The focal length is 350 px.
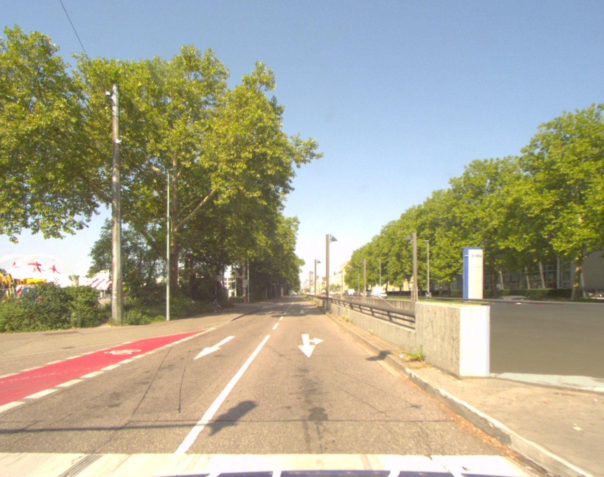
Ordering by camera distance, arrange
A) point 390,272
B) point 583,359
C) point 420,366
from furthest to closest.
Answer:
point 390,272
point 420,366
point 583,359

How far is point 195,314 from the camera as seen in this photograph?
23.1 metres

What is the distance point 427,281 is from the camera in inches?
2237

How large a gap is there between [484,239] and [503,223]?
7.83 meters

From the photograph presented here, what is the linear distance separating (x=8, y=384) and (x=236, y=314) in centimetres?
1994

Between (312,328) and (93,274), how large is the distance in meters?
12.6

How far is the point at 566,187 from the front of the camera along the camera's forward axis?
30.2 metres

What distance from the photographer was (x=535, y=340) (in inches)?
187

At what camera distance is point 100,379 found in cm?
664

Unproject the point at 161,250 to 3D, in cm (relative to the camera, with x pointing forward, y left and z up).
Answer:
(2122, 881, -74)

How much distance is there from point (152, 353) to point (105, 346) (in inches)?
118

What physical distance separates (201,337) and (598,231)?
30.2m

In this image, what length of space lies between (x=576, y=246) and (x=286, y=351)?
1072 inches

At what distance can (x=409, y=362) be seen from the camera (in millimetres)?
6285

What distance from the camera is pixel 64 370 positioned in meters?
7.56

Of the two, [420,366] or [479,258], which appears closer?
[420,366]

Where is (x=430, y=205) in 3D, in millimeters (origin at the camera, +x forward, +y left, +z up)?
(58329, -19942, 4726)

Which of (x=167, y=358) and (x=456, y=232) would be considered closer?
(x=167, y=358)

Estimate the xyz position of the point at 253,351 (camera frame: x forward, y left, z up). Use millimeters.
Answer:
(9827, 1456, -3315)

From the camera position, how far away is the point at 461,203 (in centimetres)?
4396

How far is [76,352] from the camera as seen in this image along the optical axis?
403 inches

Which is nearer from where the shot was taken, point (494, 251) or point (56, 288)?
point (56, 288)

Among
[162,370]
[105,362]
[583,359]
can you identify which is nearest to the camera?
[583,359]
